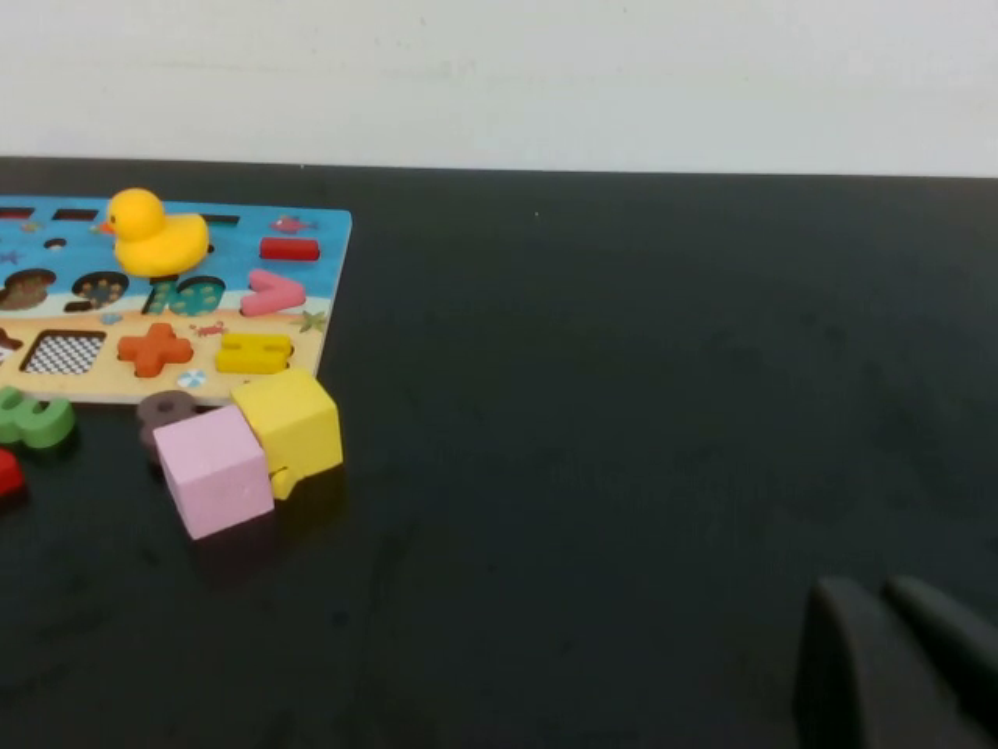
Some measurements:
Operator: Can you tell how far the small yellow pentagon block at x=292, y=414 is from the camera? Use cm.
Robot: 38.7
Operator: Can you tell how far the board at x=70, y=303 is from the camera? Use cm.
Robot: 48.9
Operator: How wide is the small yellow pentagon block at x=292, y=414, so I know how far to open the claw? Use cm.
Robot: 3.4
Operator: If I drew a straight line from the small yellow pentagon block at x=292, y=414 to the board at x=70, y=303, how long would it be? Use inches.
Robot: 7.0
